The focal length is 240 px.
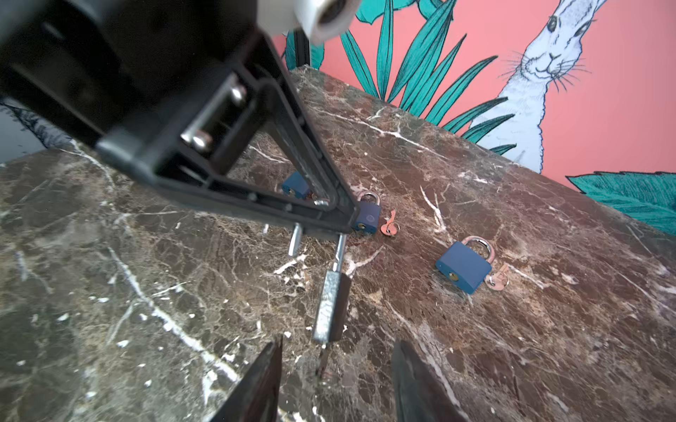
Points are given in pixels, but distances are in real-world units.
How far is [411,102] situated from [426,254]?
1.221ft

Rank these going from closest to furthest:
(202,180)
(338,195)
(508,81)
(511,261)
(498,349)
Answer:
(202,180) → (338,195) → (498,349) → (511,261) → (508,81)

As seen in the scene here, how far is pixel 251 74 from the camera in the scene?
0.293 feet

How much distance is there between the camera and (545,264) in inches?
10.90

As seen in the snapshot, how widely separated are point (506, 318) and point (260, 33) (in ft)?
0.966

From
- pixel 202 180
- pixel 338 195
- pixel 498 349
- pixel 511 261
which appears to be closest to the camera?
pixel 202 180

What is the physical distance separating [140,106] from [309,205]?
0.205 feet

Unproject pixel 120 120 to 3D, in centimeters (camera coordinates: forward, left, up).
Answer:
(6.9, 6.3, 2.7)

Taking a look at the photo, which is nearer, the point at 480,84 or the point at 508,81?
the point at 508,81

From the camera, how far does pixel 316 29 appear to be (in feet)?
0.419

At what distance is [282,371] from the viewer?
20.2 cm

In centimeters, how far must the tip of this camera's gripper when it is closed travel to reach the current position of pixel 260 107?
9.7

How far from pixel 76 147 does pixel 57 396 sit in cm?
36.5

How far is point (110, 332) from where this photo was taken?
0.216 meters

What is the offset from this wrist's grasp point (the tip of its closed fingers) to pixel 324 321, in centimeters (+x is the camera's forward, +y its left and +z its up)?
(0.1, 0.3, 1.2)

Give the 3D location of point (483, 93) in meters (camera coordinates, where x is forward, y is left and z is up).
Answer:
(0.419, -0.262, 0.209)

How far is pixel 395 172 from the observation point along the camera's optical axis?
37.0 cm

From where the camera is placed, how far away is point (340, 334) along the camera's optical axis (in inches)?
3.93

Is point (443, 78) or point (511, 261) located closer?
point (511, 261)

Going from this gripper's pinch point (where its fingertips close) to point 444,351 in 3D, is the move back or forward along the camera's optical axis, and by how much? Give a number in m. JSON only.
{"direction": "forward", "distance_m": 0.122}

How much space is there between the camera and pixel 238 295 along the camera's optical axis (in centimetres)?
24.2

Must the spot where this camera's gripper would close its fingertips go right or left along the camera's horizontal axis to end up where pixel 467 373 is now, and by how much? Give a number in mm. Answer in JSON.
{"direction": "right", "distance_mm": 116}

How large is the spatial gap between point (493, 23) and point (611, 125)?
21.7 cm

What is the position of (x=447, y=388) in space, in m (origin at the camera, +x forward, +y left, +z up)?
(0.199, -0.094, -0.133)

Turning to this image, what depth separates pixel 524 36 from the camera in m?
0.351

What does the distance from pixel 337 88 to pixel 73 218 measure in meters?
0.508

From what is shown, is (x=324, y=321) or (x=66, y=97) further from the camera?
(x=324, y=321)
